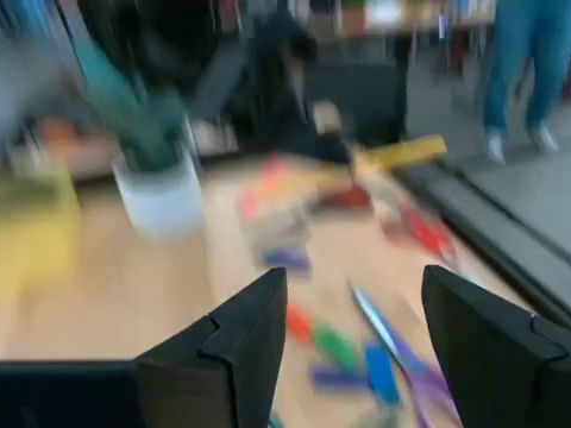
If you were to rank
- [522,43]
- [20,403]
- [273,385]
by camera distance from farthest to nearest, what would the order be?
[522,43] > [273,385] > [20,403]

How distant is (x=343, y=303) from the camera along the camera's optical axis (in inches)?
15.62

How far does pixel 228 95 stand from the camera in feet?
0.802

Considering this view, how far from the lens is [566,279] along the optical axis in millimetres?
1452

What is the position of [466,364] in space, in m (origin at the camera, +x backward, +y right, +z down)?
(-0.078, 0.039, 0.032)

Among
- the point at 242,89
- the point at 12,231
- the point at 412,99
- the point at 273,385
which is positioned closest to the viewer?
the point at 273,385

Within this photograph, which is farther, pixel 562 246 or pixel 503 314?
pixel 562 246

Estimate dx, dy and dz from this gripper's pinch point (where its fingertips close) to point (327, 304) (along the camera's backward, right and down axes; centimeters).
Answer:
(-29.1, 2.5, 7.6)

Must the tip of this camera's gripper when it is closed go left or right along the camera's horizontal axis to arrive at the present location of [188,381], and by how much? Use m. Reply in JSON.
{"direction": "left", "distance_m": 0.031}

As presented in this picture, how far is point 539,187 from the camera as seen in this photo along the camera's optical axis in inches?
80.13

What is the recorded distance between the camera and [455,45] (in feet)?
12.111

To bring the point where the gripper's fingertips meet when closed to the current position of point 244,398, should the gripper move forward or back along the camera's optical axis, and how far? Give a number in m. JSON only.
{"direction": "back", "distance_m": 0.041}

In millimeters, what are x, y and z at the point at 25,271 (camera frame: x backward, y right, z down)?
(-449, -287, 64)

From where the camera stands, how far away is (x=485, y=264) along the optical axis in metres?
0.422

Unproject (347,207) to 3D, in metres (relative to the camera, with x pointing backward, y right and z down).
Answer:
(-0.542, 0.090, -0.009)

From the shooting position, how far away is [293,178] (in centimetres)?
61.7

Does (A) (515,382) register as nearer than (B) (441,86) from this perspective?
Yes

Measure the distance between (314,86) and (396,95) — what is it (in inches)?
17.24

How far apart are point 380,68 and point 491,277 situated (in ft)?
5.706

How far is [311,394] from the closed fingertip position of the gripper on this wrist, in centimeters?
25.0

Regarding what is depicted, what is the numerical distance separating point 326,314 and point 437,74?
4.120 metres

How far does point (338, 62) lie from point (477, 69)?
197.2 centimetres

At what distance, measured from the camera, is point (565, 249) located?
63.10 inches

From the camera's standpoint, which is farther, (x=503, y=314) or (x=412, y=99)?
(x=412, y=99)

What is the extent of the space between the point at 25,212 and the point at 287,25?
48.2 cm

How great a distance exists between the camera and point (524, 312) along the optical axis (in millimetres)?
72

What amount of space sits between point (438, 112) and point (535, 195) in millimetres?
1317
